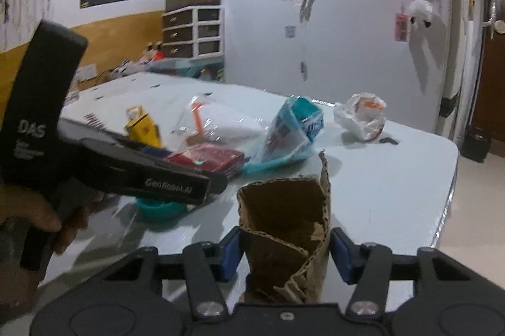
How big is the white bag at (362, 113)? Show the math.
Physical span ≈ 6.6 cm
Edges: (346, 102), (383, 128)
Span in pixels = sqrt((383 - 346)^2 + (128 - 102)^2) = 45 px
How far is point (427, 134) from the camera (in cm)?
38.4
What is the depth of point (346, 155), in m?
0.320
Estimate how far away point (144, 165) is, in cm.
13.3
